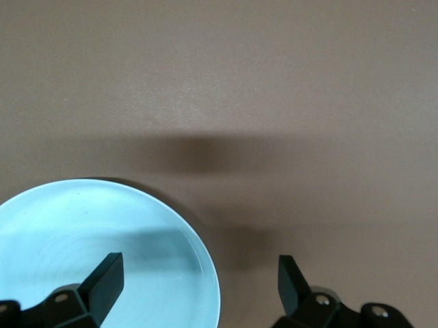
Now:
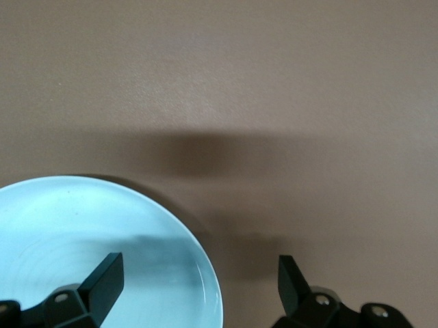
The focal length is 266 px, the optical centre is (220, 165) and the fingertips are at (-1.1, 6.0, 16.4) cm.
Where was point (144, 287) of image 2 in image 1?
[150, 273]
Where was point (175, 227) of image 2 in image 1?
[174, 220]
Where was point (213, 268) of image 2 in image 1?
[210, 257]
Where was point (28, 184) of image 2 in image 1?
[42, 189]
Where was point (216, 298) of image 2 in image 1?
[214, 285]
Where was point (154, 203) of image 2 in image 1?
[154, 199]
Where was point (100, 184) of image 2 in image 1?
[105, 185]
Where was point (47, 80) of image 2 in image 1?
[54, 97]
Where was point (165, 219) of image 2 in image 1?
[165, 213]
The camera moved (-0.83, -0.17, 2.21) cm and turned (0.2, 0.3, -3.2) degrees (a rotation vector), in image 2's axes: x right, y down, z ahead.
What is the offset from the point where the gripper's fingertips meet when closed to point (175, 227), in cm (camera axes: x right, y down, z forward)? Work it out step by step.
Match in image 1: (174, 220)
Lens distortion: small
With the camera's turn undone = (174, 220) rotated by (-0.2, -0.3, 3.2) degrees = (170, 218)
Disparity in y = 218 - 227 = -9 px, too small to triangulate
Depth by eye ~ 17.0 cm
Right of the camera = (x - centre x) * depth / focal length = (175 - 220) * 17.0 / 266 = -2.9 cm
Down from the camera = (y - centre y) * depth / focal length = (227 - 165) * 17.0 / 266 = 4.0 cm
From the fingertips = (right, down, depth) - fingertips = (-2.9, 4.0, 17.0) - (-1.1, 6.0, 16.4) = (-1.8, -2.0, 0.6) cm
Between the fingers? no
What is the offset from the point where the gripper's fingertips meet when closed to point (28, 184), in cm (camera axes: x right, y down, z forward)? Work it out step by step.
Match in image 1: (42, 189)
Lens distortion: small
With the camera's turn undone = (42, 189) rotated by (-0.2, -0.3, 3.2) degrees = (39, 180)
Disparity in x = 39 - 28 = 11 px
Pixels from centre = 39 - 220 = -181 px
Depth = (focal length * move right - pixels from centre * move ahead) / disparity = (266 * (-0.83) - (-181) * 2.21) / 11 = (-220.78 - (-400.01)) / 11 = 179.23 / 11 = 16.3 cm
Right of the camera ~ -12.0 cm
Down from the camera ~ 1.2 cm
From the fingertips = (right, down, depth) - fingertips = (-12.0, 1.2, 16.3) - (-1.1, 6.0, 16.4) = (-10.9, -4.8, -0.1) cm
Between the fingers? no
